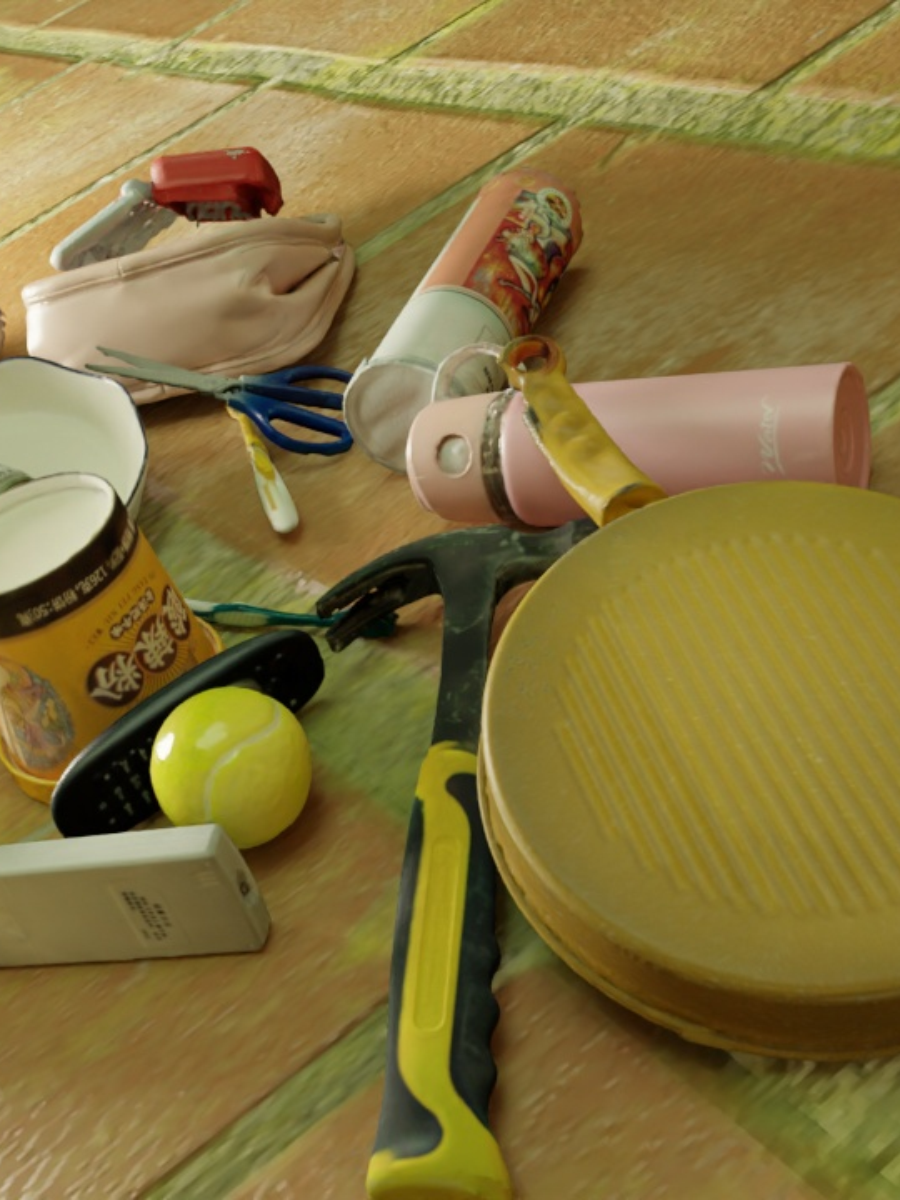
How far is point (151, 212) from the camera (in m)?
1.02
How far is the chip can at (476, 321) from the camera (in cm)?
84.5
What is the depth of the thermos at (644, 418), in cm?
68.6
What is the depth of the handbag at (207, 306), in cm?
102.1
